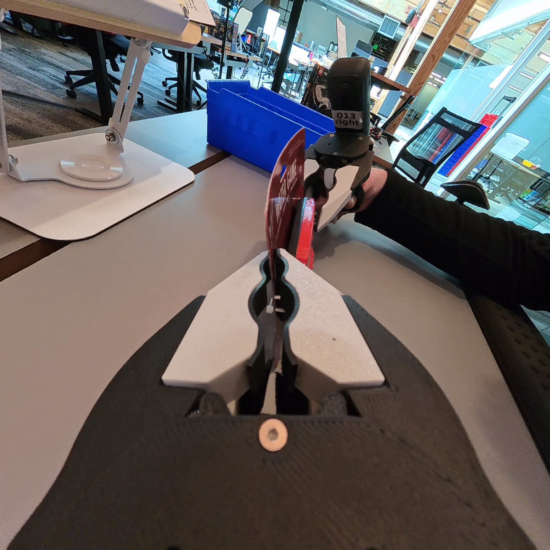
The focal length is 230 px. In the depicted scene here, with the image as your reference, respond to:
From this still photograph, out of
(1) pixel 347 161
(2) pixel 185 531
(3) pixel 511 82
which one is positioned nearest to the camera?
(2) pixel 185 531

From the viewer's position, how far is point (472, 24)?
4.890 metres

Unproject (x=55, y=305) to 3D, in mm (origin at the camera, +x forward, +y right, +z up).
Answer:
(177, -168, -24)

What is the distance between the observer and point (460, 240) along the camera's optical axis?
1.209 feet

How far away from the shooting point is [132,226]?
0.844ft

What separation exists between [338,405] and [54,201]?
0.325m

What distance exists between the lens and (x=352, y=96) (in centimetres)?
26.5

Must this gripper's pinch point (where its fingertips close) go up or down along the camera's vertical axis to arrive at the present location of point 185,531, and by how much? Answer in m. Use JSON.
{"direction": "down", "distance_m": 0.057}

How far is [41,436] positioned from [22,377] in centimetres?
4.0

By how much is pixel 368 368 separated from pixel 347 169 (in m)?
0.282

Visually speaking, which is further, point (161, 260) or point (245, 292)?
point (161, 260)

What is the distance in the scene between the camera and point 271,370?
198 millimetres

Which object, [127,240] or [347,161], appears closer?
[127,240]

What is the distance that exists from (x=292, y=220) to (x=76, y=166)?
10.98 inches

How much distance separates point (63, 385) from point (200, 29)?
0.417 m

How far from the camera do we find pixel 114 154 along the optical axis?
0.328 meters

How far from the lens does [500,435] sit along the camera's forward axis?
9.02 inches

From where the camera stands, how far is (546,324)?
621mm

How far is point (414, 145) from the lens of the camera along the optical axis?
2.216 metres

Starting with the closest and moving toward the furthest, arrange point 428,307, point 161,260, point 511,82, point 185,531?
point 185,531 → point 161,260 → point 428,307 → point 511,82

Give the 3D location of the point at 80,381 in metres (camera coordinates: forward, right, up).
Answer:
(0.151, -0.127, -0.070)

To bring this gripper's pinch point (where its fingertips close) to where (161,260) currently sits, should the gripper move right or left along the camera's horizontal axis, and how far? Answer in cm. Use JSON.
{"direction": "left", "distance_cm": 11.8}

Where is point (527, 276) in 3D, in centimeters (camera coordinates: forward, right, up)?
(35.0, 38.4, -0.2)

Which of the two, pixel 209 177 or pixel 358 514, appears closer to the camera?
pixel 358 514

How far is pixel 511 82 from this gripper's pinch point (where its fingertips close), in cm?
568.3

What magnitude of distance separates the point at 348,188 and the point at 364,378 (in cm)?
25.5

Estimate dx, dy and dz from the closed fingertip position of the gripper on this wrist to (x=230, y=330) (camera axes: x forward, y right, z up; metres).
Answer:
(-0.073, -0.015, -0.034)
